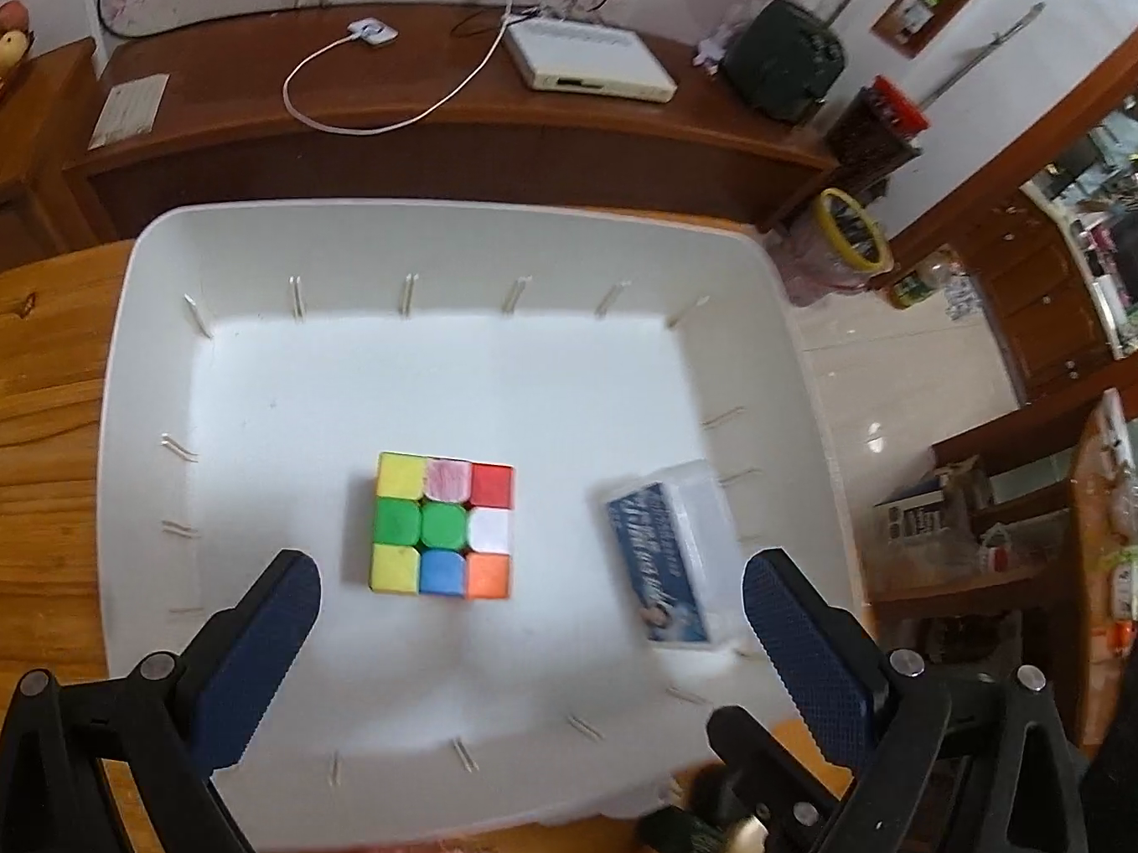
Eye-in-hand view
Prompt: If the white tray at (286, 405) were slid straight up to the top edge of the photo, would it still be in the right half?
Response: no

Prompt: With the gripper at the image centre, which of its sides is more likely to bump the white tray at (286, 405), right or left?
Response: left

